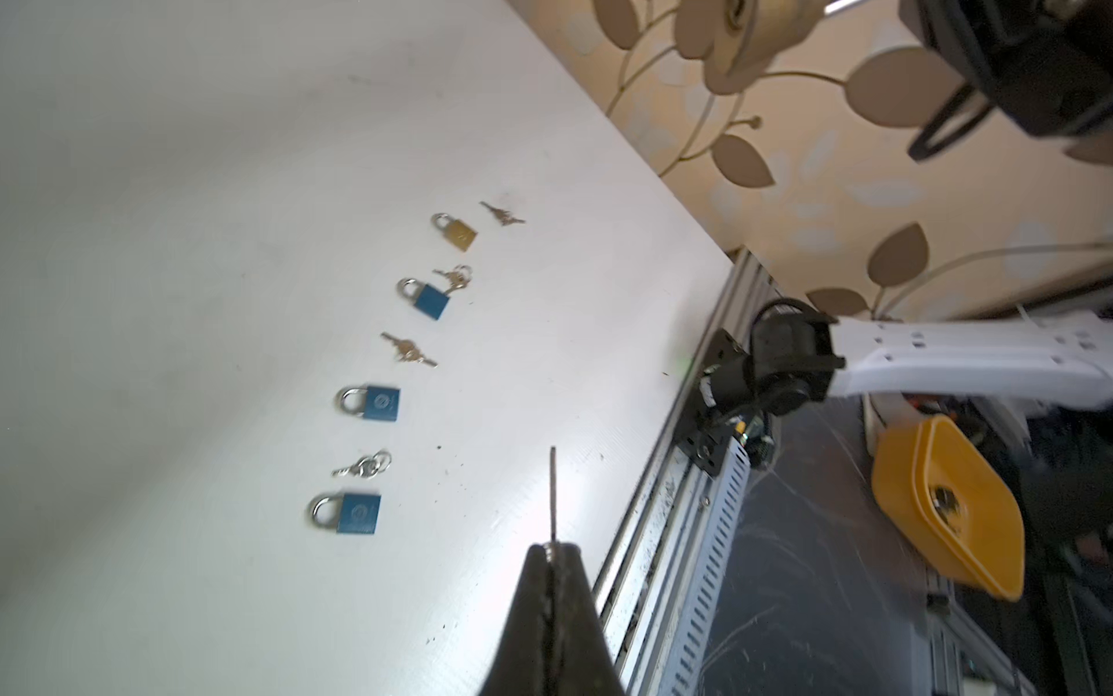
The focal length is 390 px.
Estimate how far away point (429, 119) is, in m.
0.437
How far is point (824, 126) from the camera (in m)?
0.542
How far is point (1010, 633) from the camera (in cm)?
67.7
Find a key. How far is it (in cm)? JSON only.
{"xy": [411, 354], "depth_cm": 33.5}
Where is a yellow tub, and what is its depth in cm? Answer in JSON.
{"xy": [975, 520], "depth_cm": 64.0}
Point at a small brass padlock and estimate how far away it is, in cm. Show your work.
Location: (458, 233)
Opposite edges: (433, 216), (471, 243)
Size in the image = sqrt((471 - 433)**2 + (243 - 216)**2) = 47 px
Actual size ~ 4.5 cm
Distance from the camera = focal length * actual size / size in the image = 390 * 4.5 / 47 = 37.3 cm
